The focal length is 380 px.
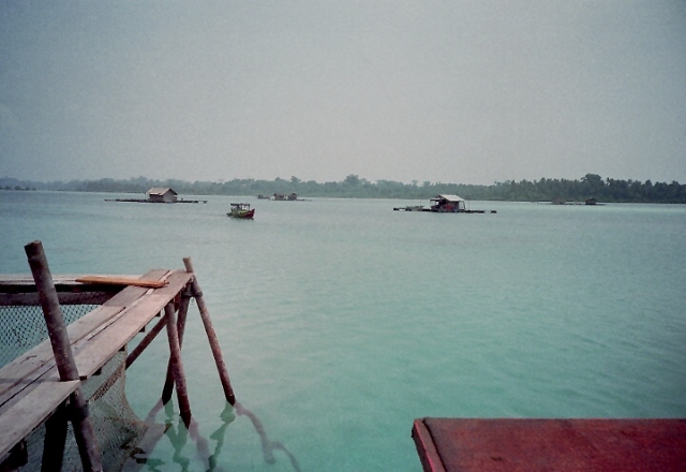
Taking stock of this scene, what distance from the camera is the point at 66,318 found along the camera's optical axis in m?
11.8

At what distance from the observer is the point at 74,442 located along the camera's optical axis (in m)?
5.50

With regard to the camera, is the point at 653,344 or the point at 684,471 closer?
the point at 684,471

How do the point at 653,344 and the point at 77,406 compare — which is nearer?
the point at 77,406

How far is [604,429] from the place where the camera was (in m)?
1.93

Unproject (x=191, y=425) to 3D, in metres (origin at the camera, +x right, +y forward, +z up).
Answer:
(-3.06, 7.62, -3.81)

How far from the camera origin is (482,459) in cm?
168

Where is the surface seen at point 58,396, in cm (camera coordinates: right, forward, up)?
(-253, 337, -143)

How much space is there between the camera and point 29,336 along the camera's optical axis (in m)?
10.9

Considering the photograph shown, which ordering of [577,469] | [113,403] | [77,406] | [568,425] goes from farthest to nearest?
[113,403] > [77,406] > [568,425] > [577,469]

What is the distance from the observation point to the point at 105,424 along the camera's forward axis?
586cm

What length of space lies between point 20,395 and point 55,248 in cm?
3443

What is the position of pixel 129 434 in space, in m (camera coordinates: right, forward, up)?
(-3.60, 6.37, -3.35)

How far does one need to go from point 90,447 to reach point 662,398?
1202cm

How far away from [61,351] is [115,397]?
2985 millimetres

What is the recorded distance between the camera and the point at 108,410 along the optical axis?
5988 mm

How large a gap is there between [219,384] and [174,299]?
3287 millimetres

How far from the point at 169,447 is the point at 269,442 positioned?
180 cm

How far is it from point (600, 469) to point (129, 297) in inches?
252

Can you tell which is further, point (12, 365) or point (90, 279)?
point (90, 279)

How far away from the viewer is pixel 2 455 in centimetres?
270

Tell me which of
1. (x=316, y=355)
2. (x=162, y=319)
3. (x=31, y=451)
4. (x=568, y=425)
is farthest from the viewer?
(x=316, y=355)

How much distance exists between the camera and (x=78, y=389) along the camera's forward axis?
12.1 feet
